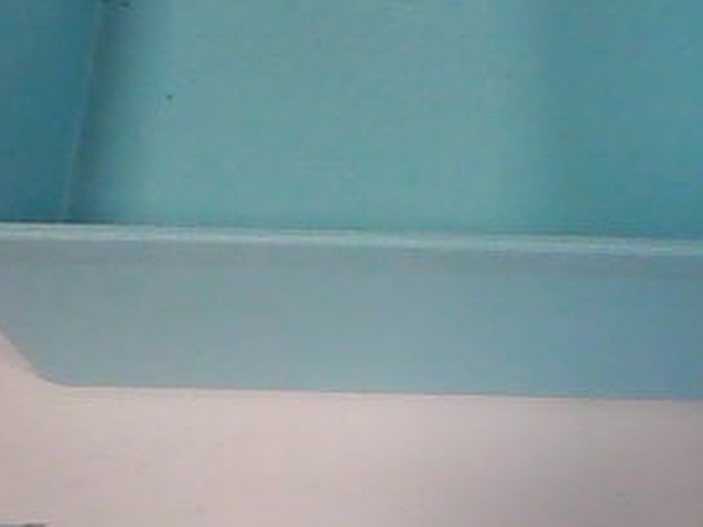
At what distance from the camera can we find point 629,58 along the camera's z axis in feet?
1.432

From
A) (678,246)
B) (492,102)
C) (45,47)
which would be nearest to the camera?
(678,246)

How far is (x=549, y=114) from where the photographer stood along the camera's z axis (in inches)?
16.72

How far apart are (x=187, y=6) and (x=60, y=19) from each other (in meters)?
0.053

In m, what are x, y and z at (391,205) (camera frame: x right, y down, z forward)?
(0.013, -0.019, 0.407)

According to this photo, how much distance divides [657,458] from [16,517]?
0.184 metres

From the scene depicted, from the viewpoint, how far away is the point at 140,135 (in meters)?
0.421

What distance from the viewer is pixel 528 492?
1.189ft

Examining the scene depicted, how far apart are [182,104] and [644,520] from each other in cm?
20.0

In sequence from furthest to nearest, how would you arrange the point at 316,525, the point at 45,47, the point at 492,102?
the point at 492,102 → the point at 45,47 → the point at 316,525

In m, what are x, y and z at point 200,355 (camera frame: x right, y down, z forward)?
(-0.042, 0.025, 0.353)

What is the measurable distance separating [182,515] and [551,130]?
0.174 meters

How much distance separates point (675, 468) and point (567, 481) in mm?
32

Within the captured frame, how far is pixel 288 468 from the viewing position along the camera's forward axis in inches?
14.44

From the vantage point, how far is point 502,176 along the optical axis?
16.24 inches

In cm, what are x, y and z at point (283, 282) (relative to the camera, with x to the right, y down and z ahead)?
(-1.6, 0.5, 30.6)

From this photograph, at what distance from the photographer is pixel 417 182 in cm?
41.1

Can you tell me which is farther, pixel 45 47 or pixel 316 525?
pixel 45 47

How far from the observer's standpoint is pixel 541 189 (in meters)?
0.410

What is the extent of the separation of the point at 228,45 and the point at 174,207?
0.067m

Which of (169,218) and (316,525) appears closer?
(316,525)

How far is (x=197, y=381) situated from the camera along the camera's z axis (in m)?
0.370

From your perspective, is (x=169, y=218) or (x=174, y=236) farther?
(x=169, y=218)
